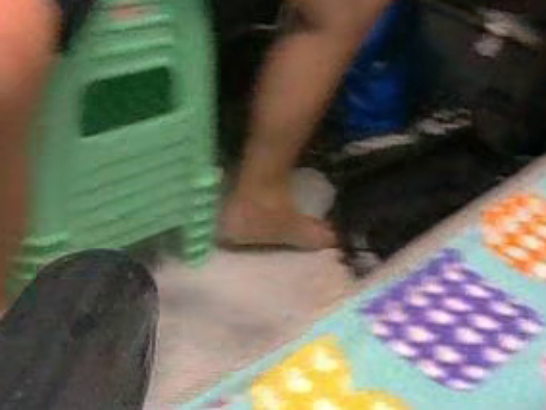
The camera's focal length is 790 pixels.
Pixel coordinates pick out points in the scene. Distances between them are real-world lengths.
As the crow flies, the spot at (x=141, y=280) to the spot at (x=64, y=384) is 1.1 in.
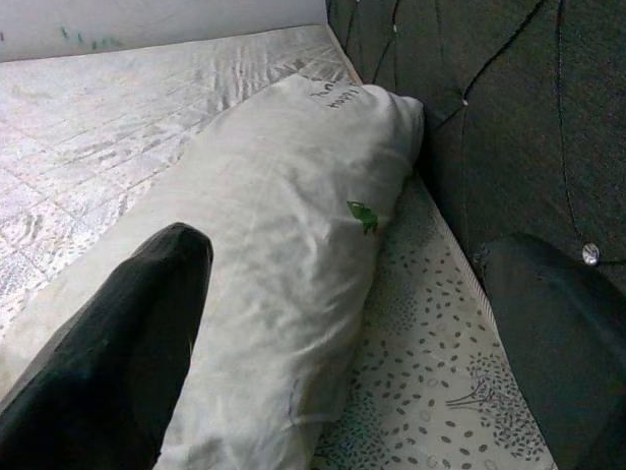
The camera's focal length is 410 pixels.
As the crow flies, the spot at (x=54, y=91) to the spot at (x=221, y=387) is 44.1 in.
